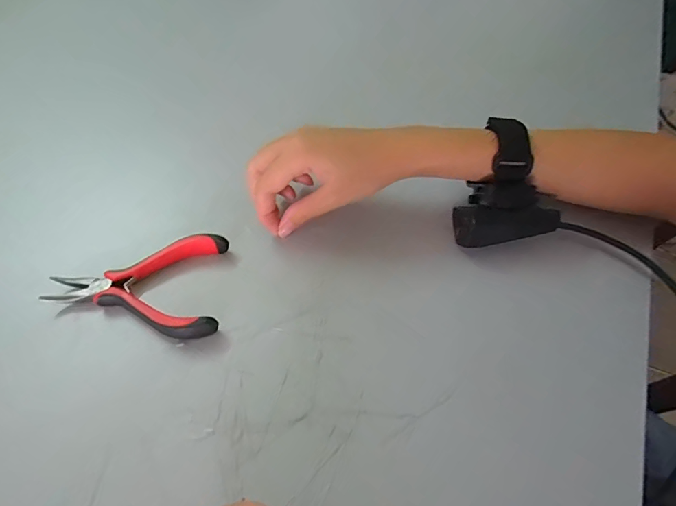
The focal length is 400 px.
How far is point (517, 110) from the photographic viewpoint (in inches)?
43.49

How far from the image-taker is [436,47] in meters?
1.087

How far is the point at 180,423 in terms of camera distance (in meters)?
0.229

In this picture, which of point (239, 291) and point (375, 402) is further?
point (239, 291)

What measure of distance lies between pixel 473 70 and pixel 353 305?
3.361ft

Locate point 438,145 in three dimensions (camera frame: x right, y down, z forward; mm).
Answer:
(74, -79, 295)

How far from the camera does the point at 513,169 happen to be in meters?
0.289

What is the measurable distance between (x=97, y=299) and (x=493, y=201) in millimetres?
280

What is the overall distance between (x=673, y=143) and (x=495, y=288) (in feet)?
0.520

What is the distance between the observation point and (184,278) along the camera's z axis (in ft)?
0.944

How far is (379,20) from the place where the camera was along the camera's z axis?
1113 millimetres

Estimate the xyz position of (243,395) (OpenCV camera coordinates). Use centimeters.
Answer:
(-5.6, 8.5, 23.6)

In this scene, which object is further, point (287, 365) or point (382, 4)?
point (382, 4)

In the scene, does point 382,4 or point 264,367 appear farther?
point 382,4

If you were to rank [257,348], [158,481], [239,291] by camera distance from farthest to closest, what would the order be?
[239,291], [257,348], [158,481]

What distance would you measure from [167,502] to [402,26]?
119.9 cm

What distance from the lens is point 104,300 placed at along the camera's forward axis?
26.4 centimetres

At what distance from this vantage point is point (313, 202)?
0.962 ft

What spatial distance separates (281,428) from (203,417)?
46 millimetres

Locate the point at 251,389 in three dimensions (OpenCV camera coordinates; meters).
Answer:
(-0.052, 0.082, 0.238)

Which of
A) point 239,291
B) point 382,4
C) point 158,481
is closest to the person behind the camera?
point 158,481

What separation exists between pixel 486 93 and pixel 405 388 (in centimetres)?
109.8

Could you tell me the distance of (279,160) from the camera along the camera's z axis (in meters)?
0.285
